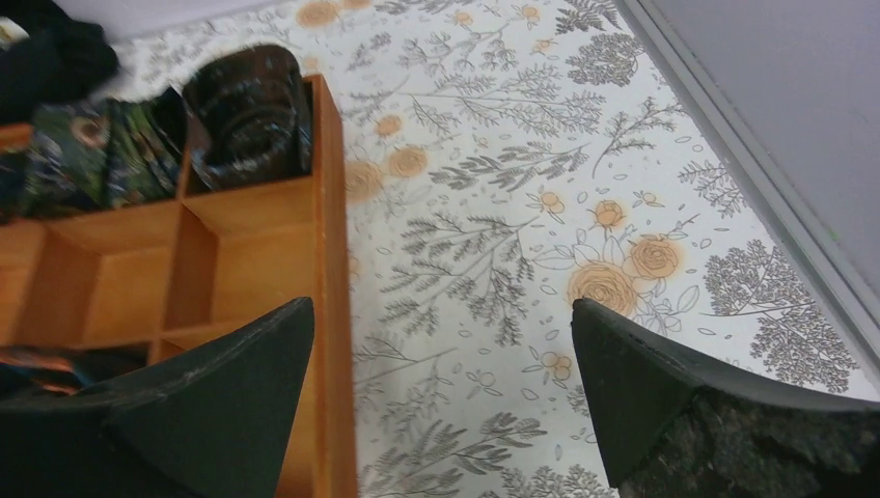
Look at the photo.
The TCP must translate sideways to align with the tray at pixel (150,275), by 19.5 cm left.
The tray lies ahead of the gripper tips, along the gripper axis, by 9.5 cm.
